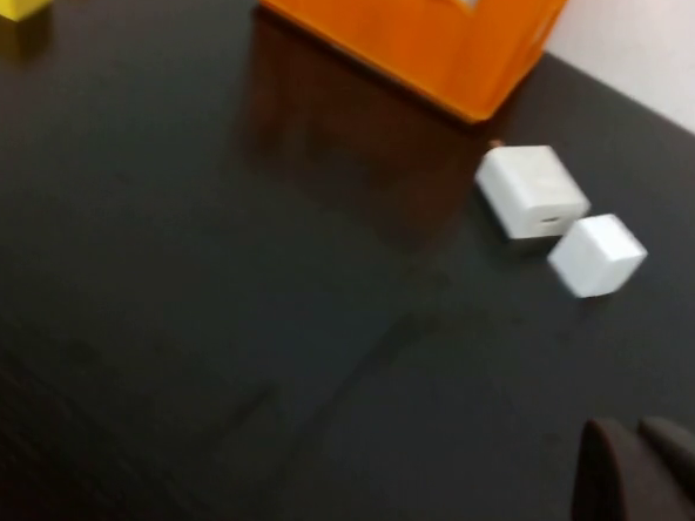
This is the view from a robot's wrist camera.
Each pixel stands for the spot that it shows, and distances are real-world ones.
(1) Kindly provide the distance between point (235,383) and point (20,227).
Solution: As the crow flies, point (235,383) to point (20,227) is 12.9 cm.
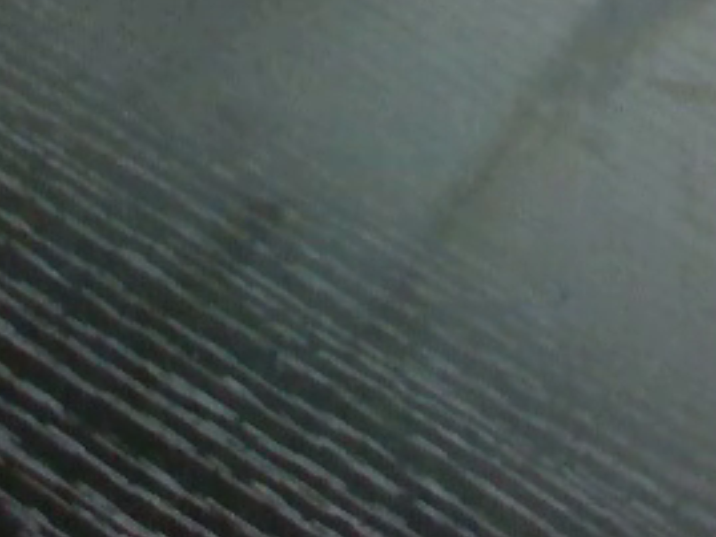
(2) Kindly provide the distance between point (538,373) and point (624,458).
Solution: As the crow flies, point (538,373) to point (624,458) is 1.8 cm.
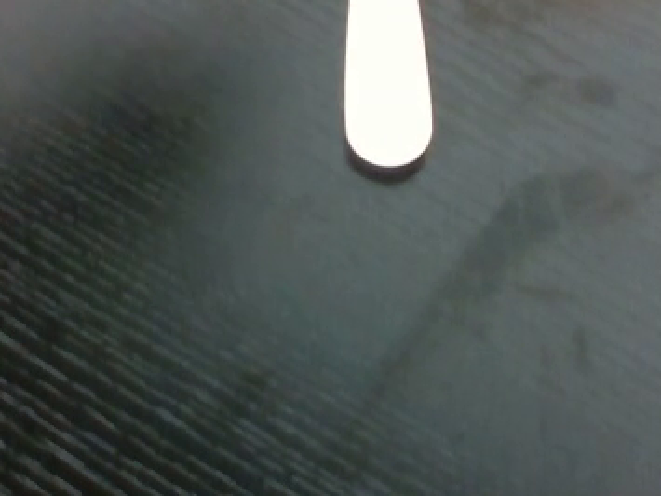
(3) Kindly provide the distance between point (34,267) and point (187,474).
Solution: As the crow flies, point (34,267) to point (187,474) is 6.5 cm.
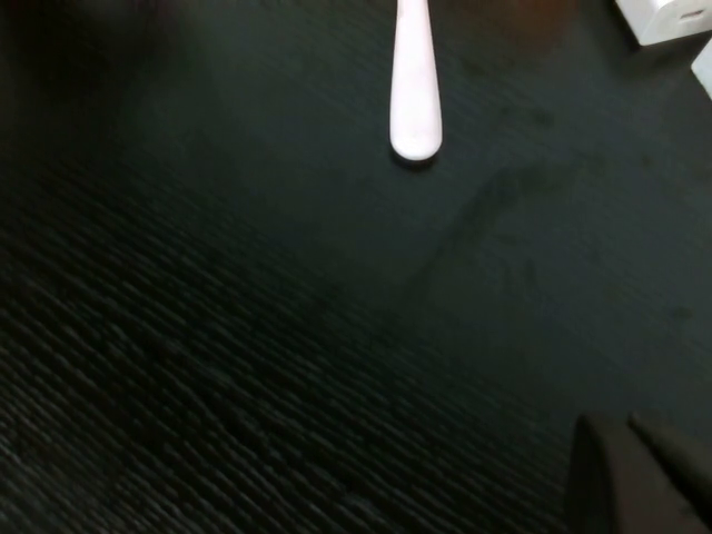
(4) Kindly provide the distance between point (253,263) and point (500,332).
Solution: As the crow flies, point (253,263) to point (500,332) is 10.1 cm.
